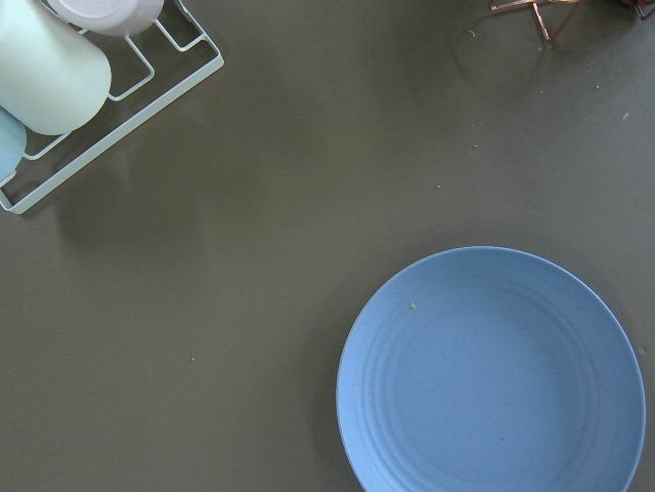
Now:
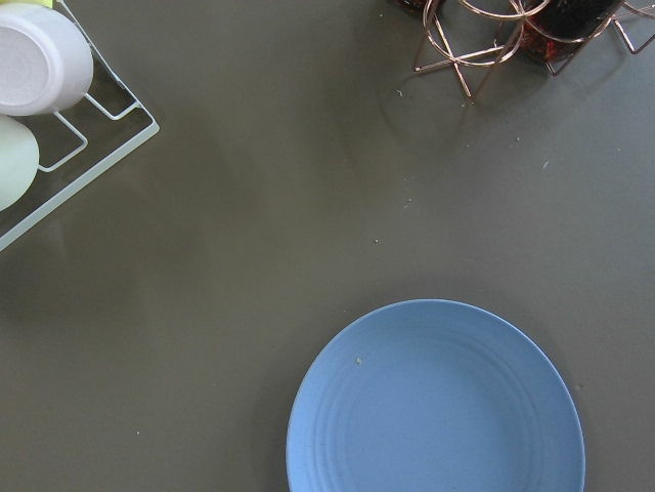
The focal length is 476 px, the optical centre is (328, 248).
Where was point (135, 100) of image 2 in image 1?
[202, 33]
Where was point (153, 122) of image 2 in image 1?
[218, 55]
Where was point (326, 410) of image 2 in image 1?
[378, 351]
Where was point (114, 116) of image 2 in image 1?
[180, 47]
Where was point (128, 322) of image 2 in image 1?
[187, 252]
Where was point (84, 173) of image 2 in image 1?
[150, 104]
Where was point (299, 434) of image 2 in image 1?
[349, 371]
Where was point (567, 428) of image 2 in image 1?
[628, 389]
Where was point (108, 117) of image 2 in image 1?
[175, 48]
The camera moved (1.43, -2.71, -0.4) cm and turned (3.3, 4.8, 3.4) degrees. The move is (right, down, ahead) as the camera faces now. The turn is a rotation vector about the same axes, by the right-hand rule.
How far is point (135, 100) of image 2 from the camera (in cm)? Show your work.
Same point in image 1: (202, 33)
Lens distortion: small
Corrected for the turn = (202, 33) rotated by (-3.3, -4.8, -3.4) degrees = (150, 69)
Disparity in y = 69 - 100 = -31 px
Pixels from centre = 69 - 248 = -179 px
Depth = (focal length · move down - pixels from centre · move ahead) / disparity = (476 · (-2.71) - (-179) · (-0.4)) / (-31) = (-1289.96 - 71.6) / (-31) = -1361.56 / (-31) = 43.9 cm
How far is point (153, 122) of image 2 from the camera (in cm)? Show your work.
Same point in image 1: (218, 55)
Lens distortion: small
Corrected for the turn = (218, 55) rotated by (-3.3, -4.8, -3.4) degrees = (167, 90)
Disparity in y = 90 - 122 = -32 px
Pixels from centre = 90 - 248 = -158 px
Depth = (focal length · move down - pixels from centre · move ahead) / disparity = (476 · (-2.71) - (-158) · (-0.4)) / (-32) = (-1289.96 - 63.2) / (-32) = -1353.16 / (-32) = 42.3 cm
